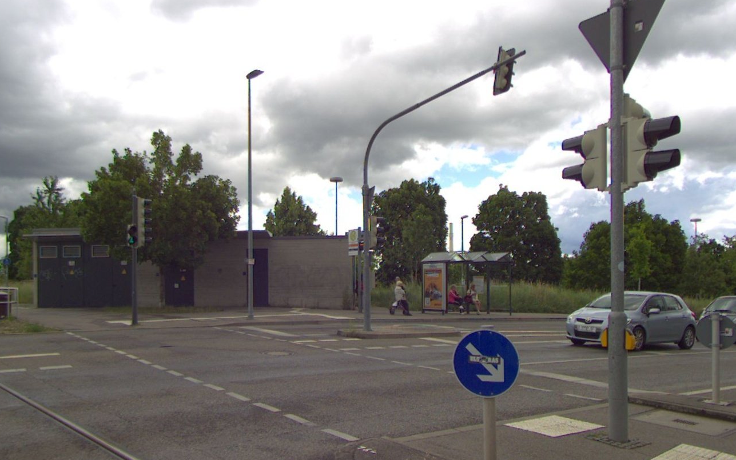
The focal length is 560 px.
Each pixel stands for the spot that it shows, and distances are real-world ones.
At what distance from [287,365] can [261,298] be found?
17.5 metres

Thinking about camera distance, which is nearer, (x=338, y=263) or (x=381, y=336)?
(x=381, y=336)

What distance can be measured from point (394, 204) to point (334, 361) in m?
33.1

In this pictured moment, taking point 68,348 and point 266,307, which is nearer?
point 68,348

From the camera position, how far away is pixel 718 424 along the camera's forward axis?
21.4 ft

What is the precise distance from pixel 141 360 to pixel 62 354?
1929 millimetres

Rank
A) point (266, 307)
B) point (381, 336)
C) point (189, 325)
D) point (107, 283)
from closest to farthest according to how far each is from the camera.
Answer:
point (381, 336), point (189, 325), point (266, 307), point (107, 283)

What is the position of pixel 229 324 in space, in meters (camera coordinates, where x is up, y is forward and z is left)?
(-2.83, 17.12, 4.35)

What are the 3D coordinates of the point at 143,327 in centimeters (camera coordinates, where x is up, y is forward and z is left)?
(-280, 1628, 679)

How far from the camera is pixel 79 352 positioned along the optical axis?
1123cm

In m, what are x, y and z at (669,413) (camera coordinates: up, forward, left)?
(-2.11, 6.99, -3.57)

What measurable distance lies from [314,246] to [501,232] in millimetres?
21440

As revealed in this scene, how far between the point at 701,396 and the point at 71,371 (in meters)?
9.88

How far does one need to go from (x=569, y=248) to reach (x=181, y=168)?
39574mm

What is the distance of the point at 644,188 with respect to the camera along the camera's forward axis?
17.8ft

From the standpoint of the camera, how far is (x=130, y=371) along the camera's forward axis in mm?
9152

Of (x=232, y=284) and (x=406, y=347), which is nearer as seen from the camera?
(x=406, y=347)

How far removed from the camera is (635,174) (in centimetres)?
534

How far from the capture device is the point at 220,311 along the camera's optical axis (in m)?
22.0

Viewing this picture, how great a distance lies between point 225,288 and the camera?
27.0 meters

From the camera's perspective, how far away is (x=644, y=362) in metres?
11.9

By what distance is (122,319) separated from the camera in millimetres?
18591

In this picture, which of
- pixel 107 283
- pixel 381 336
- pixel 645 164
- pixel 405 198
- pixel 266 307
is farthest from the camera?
pixel 405 198
